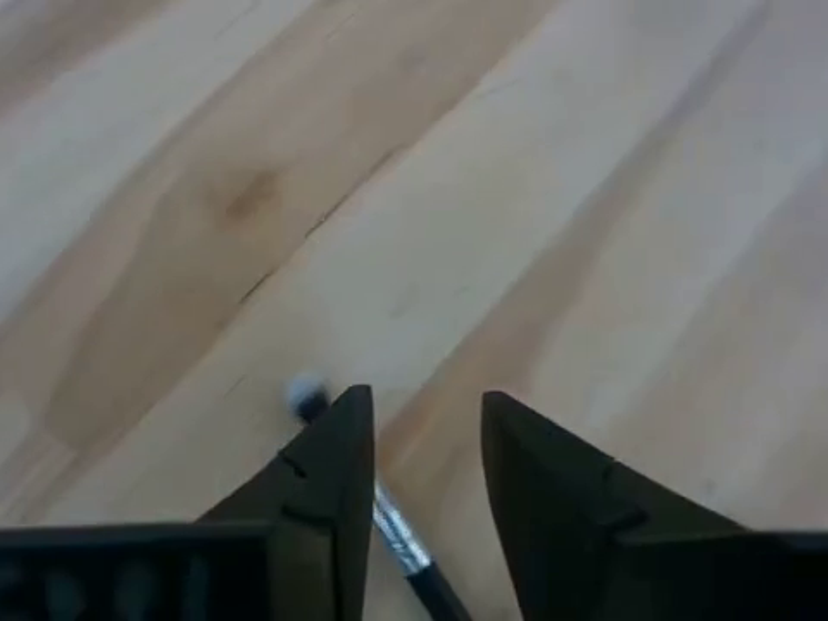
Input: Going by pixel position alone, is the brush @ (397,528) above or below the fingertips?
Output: Below
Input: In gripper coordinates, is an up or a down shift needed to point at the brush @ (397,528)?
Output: Down
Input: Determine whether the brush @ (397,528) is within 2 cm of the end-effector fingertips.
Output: Nope
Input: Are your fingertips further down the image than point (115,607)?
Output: Nope
